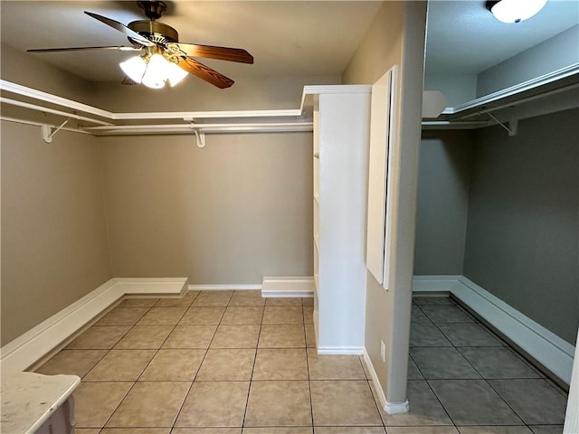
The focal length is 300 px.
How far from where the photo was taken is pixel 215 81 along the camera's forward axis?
2.09m

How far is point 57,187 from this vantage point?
2.77 m

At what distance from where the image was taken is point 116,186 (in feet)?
11.3

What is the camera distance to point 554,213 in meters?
2.32

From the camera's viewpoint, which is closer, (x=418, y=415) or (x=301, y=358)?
(x=418, y=415)

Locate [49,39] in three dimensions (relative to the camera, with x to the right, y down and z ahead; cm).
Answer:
(-176, -130, 220)

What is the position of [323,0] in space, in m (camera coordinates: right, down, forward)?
(0.20, -1.28, 1.77)

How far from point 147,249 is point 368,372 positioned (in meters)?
2.77

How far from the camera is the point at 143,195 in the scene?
3473 millimetres

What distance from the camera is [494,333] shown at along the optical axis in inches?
105

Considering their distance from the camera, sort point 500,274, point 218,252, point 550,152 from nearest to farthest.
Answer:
point 550,152 < point 500,274 < point 218,252

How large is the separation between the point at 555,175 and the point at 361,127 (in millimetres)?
1594

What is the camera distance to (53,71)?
9.06ft

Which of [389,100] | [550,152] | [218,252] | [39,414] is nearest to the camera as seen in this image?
[39,414]

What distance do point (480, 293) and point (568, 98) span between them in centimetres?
194

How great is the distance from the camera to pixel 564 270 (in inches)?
89.0

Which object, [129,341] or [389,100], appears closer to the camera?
[389,100]

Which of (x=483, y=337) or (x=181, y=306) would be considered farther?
(x=181, y=306)

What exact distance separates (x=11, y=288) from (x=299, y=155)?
9.19 ft

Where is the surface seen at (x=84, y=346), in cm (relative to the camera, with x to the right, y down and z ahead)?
(-176, 112, 258)

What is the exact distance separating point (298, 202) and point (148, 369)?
7.09 feet

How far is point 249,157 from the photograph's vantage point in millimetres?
3422

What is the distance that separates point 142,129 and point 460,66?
10.7 ft
